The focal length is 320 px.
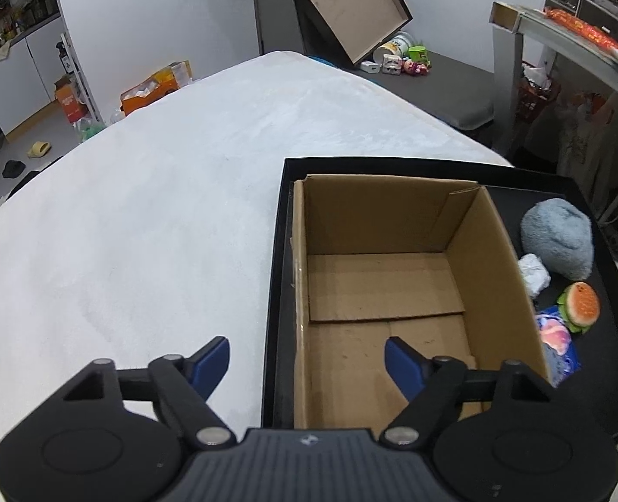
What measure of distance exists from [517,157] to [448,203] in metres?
0.72

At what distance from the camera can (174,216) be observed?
0.36m

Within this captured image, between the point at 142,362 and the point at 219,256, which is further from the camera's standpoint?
the point at 219,256

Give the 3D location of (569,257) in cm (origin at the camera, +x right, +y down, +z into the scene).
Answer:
(26.9, 0.2, 25.0)

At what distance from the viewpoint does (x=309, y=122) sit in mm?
468

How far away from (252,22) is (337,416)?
5.811 ft

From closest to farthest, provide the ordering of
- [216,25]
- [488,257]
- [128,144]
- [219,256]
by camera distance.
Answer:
[488,257]
[219,256]
[128,144]
[216,25]

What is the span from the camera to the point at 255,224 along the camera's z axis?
347 mm

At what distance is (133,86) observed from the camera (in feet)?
3.88

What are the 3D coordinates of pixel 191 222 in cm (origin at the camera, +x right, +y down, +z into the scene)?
(-13.7, -3.5, 35.6)

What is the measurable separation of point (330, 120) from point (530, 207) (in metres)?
0.32

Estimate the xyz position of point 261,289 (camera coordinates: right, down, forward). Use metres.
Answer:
(-0.045, 0.036, 0.299)

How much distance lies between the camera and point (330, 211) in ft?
0.85

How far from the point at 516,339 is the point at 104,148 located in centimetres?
64.7

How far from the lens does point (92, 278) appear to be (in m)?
0.31

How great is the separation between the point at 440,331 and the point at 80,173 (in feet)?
1.90

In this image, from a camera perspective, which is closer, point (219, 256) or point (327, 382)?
point (327, 382)

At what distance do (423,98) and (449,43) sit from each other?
0.41 meters

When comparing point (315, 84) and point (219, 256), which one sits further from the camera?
point (315, 84)

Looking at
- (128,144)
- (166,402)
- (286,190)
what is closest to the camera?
(166,402)

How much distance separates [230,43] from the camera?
1361mm

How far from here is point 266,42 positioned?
1423 millimetres

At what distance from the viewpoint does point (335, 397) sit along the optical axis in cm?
22.6
